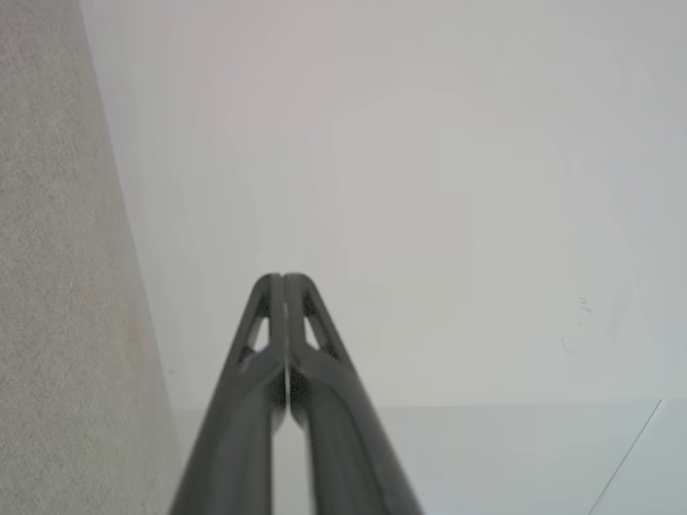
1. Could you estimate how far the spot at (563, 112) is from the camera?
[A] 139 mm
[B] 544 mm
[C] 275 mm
B
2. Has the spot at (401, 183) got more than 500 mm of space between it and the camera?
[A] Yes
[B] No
A
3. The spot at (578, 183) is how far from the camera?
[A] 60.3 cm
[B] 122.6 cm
A
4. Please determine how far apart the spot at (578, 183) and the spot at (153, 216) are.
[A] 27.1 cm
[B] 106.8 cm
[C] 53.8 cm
C
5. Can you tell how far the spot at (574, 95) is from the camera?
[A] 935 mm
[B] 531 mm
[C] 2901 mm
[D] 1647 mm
B
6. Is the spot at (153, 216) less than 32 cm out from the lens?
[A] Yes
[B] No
B
